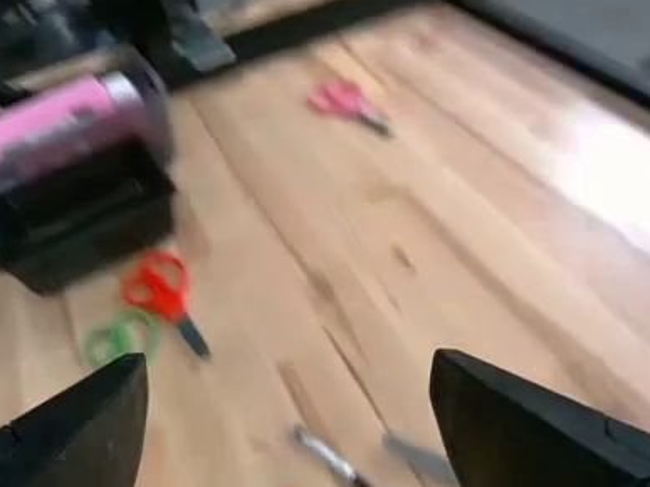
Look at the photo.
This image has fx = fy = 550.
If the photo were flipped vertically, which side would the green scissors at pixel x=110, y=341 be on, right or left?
Left.
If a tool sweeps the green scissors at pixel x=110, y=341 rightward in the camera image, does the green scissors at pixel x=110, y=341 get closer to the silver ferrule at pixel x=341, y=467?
Yes.
